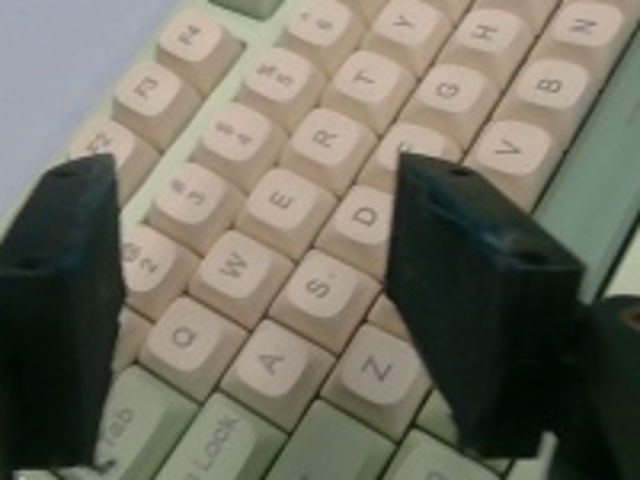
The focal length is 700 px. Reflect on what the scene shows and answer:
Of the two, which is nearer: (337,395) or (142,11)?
(337,395)

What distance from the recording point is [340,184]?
0.528ft

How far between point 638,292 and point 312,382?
2.62 inches

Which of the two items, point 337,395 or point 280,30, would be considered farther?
point 280,30

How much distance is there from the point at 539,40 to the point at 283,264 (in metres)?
0.082

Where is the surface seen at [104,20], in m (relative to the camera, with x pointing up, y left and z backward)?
(0.079, 0.078, -0.244)

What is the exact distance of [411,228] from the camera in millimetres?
105

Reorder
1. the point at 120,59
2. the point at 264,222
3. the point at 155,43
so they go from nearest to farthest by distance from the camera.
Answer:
the point at 264,222
the point at 155,43
the point at 120,59

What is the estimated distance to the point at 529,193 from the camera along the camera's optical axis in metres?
0.153

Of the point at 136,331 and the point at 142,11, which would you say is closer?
the point at 136,331

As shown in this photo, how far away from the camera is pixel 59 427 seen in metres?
0.078

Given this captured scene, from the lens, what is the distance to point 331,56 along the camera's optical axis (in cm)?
17.5

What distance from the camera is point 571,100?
15.9cm

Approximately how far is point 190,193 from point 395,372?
2.40 inches

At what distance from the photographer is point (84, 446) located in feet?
0.260

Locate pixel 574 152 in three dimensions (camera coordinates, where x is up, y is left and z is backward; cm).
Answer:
(1.9, -5.3, -15.7)

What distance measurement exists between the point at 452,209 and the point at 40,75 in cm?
19.1

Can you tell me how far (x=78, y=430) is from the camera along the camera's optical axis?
0.078 meters

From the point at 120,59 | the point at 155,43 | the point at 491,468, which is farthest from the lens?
the point at 120,59

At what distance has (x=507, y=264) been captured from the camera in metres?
0.081

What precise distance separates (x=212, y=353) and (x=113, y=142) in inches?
2.33

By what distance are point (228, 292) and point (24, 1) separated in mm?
179

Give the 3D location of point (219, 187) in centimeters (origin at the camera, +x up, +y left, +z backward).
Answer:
(1.2, 2.3, -15.8)
